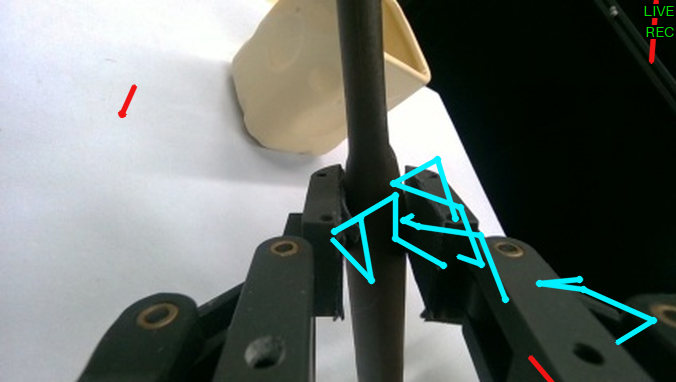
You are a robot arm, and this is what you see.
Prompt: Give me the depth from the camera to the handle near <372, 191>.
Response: Approx. 94 millimetres.

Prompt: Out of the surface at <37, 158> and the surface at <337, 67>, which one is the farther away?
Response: The surface at <337, 67>.

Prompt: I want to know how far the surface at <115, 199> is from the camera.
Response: Approx. 162 millimetres.

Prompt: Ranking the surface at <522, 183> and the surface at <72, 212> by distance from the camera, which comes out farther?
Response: The surface at <522, 183>.

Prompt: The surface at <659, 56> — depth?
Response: Approx. 923 millimetres.

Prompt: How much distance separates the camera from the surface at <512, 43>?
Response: Approx. 1182 millimetres.

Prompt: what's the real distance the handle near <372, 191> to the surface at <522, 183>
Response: Approx. 1214 millimetres.

